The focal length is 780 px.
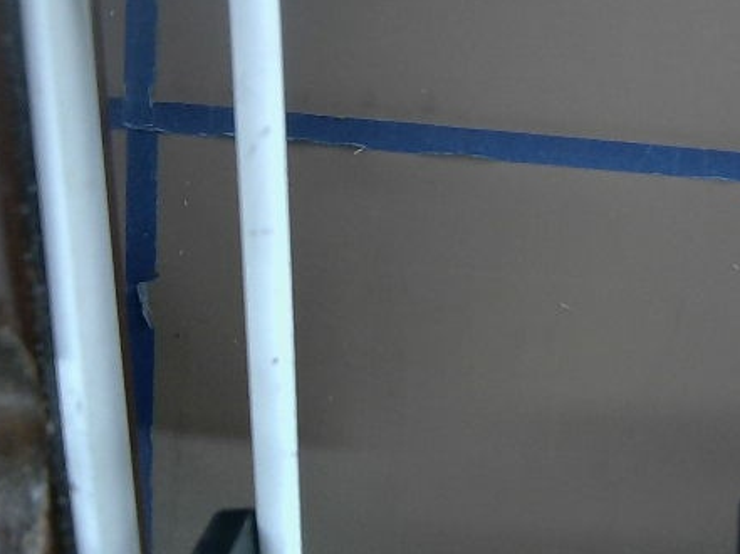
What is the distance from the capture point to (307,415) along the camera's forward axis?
27.6 centimetres

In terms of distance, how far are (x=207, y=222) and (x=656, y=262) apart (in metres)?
0.151

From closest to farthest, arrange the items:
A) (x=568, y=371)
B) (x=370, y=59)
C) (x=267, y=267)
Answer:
(x=267, y=267), (x=370, y=59), (x=568, y=371)

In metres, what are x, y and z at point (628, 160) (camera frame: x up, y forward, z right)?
(0.038, 0.248, 0.085)

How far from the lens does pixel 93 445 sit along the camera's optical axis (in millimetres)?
166

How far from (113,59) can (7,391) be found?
0.133 m

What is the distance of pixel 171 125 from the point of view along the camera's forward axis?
10.01 inches

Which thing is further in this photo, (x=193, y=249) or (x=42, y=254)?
(x=193, y=249)

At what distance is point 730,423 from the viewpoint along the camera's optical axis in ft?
0.880

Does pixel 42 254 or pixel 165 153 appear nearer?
pixel 42 254

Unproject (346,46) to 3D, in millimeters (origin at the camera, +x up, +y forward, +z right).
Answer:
(73, 245, -8)

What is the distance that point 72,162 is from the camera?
0.152m

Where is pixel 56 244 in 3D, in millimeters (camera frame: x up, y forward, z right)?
(6, 152, -59)

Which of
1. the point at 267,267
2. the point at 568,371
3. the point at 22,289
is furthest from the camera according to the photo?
the point at 568,371

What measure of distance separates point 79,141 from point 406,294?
0.133m

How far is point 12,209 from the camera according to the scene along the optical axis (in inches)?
5.77

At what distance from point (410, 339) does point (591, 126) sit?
3.70 inches

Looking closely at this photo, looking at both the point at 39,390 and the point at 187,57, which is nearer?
the point at 39,390

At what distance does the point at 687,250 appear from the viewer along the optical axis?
10.01 inches

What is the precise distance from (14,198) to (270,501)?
3.08 inches

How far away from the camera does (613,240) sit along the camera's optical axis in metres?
0.255

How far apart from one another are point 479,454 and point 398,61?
0.138m

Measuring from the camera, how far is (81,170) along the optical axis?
0.508 feet
